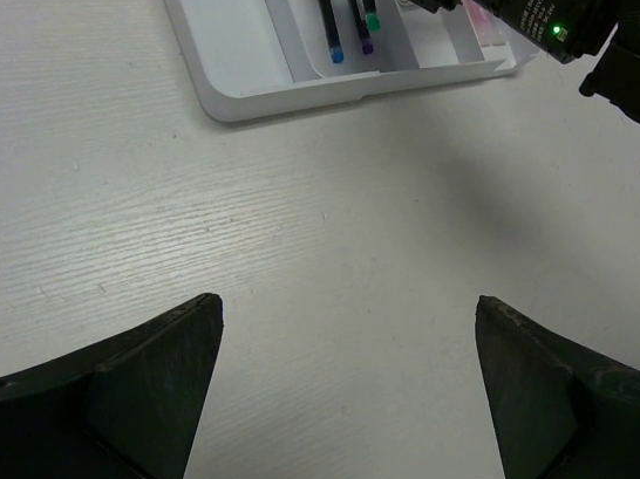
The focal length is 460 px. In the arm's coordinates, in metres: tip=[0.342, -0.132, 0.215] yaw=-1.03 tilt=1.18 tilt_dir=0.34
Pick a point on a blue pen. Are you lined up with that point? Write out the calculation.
Blue pen: at (333, 33)
Where the gripper would land if it went straight down: (234, 340)
Offset right in the picture ≈ 0.060 m
Offset up in the picture ≈ 0.260 m
Picture right, in the arm's axes = (cos(yaw), sin(yaw)) = (cos(-1.03), sin(-1.03)) = (0.515, -0.857)
Picture up, in the arm's axes = (-sin(yaw), cos(yaw)) = (0.857, 0.515)
Move = offset right × picture right + offset up × picture up = 0.060 × (0.515, -0.857) + 0.260 × (0.857, 0.515) = (0.254, 0.082) m
New position = tip + move = (0.342, -0.132) + (0.254, 0.082) = (0.596, -0.050) m
Length of the move = √(0.254² + 0.082²) = 0.267 m
Lined up (within 0.02 m)? 0.267 ≥ 0.02, so no
